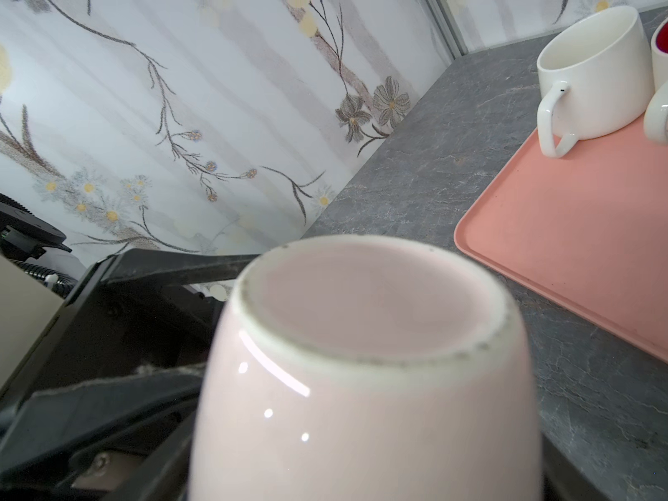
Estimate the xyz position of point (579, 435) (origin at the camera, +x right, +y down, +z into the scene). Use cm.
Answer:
(17.1, 12.1, 18.8)

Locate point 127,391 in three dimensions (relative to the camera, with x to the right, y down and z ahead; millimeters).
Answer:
(-66, 42, 98)

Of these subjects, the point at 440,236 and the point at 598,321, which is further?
the point at 440,236

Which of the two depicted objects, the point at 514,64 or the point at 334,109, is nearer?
the point at 514,64

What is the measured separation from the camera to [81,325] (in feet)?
0.408

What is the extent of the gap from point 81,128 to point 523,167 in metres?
0.741

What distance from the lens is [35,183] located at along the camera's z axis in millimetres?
564

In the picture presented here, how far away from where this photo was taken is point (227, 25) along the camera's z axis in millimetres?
549

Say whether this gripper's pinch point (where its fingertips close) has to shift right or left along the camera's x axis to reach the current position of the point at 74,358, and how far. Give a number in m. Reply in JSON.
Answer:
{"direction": "left", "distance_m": 0.106}

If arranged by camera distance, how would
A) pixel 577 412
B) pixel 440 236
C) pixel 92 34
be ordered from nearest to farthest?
pixel 577 412 → pixel 440 236 → pixel 92 34

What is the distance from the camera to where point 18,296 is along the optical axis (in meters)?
0.125

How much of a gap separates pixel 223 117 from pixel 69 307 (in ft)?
1.856

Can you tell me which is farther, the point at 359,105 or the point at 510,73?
the point at 359,105

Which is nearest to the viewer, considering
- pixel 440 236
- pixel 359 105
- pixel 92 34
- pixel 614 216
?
pixel 614 216

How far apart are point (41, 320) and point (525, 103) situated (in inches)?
21.52

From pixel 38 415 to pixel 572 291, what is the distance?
0.329 m

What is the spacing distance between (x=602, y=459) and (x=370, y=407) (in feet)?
0.765

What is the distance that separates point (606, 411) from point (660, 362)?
47 millimetres

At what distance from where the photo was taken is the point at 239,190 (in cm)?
66.9

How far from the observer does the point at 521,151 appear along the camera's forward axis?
0.340 metres

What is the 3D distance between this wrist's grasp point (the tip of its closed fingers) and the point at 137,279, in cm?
10.8

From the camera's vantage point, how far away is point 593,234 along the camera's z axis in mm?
241

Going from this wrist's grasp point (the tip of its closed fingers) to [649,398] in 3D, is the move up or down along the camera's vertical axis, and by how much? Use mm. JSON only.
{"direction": "down", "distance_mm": 44}

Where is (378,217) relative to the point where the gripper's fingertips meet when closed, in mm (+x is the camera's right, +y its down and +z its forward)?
(78, -105, 416)

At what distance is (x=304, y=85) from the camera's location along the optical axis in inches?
24.65

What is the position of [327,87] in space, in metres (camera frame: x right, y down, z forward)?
(-0.011, -0.351, 0.640)

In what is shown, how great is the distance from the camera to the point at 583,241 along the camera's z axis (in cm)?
24.5
